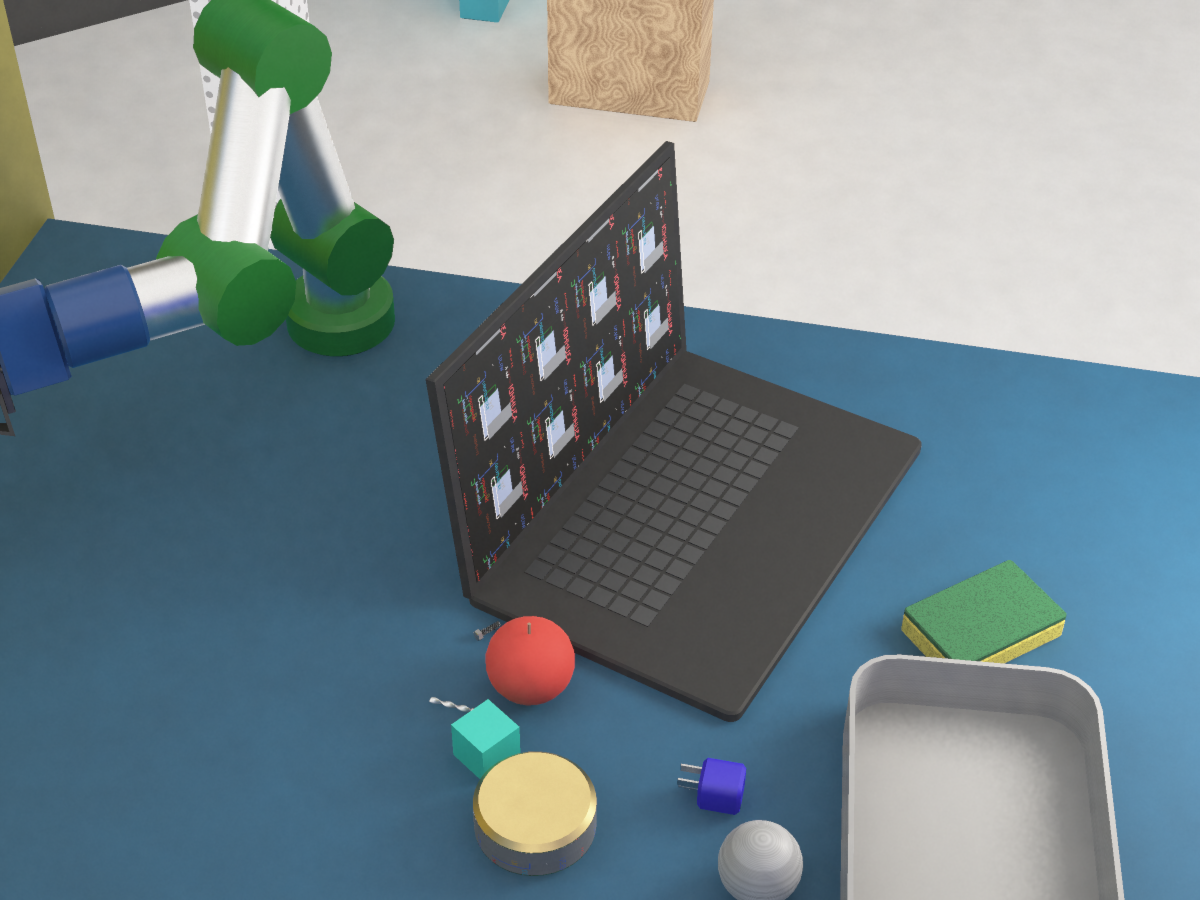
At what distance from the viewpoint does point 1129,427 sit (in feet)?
5.259

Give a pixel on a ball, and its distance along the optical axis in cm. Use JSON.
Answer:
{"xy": [760, 862], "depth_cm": 121.2}

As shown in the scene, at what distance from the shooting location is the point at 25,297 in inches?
54.19

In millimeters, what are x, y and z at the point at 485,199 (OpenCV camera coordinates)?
(-183, -400, 2959)

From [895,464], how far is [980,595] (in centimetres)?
16.7

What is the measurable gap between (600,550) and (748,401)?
0.728ft

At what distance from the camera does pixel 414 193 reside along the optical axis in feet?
9.744

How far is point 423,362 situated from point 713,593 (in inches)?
14.98

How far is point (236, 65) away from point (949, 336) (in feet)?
4.962

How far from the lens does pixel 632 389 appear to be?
158.2 centimetres

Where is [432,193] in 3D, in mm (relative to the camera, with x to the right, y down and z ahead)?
(-268, -411, 2970)

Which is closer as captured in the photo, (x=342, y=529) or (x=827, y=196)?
(x=342, y=529)

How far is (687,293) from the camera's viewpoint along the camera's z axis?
9.139 ft

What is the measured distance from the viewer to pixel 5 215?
5.677 feet

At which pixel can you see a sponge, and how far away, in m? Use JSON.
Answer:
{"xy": [985, 617], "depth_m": 1.407}

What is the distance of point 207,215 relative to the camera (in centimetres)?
142.6

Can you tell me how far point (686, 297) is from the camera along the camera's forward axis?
2778 millimetres

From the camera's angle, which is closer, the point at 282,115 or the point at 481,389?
the point at 481,389

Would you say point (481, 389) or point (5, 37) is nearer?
point (481, 389)
